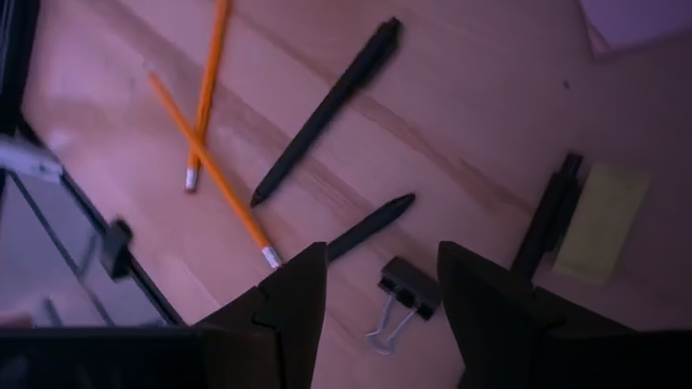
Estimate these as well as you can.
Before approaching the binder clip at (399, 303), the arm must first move 18 millimeters to the right and 68 millimeters down.
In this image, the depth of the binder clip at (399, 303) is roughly 193 millimeters.
